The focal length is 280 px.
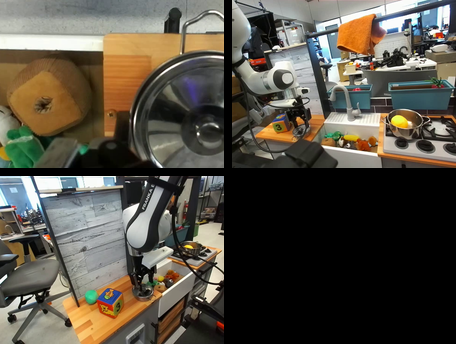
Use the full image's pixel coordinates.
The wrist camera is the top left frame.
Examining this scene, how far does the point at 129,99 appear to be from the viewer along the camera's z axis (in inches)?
8.65

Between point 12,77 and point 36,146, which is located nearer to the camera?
point 36,146

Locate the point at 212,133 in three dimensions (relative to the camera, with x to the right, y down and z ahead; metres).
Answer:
(0.071, 0.035, 0.188)

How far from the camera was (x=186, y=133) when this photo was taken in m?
0.19

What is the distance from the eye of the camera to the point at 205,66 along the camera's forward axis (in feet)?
0.58

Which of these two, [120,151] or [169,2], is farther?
[169,2]

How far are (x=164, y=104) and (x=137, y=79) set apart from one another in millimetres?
35

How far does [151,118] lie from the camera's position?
0.641 ft

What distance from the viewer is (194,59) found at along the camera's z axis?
177 mm

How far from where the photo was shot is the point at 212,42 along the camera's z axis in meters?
0.20

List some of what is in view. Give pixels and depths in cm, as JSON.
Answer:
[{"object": "knob", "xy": [210, 136], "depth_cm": 18.8}, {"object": "lid", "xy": [209, 120], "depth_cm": 18.7}]

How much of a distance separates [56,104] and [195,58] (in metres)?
0.14

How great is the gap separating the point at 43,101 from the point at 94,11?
0.58 metres

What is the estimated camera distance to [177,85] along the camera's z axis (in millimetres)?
184

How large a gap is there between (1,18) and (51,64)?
659 millimetres

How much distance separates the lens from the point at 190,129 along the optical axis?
7.55 inches

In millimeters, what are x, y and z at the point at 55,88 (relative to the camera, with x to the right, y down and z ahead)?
(-50, 5, 261)

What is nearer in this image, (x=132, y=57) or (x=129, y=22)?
(x=132, y=57)
